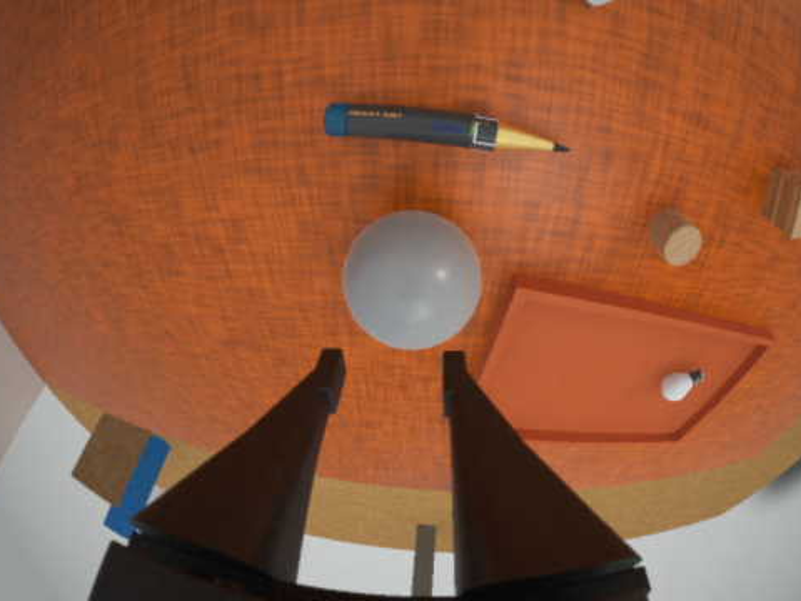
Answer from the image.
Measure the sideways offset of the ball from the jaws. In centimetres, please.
Right by 0.3 centimeters.
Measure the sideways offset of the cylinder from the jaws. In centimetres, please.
Right by 13.8 centimeters.
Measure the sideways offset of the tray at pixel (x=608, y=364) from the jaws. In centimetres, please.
Right by 14.7 centimeters.
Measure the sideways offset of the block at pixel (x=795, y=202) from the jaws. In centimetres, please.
Right by 22.3 centimeters.
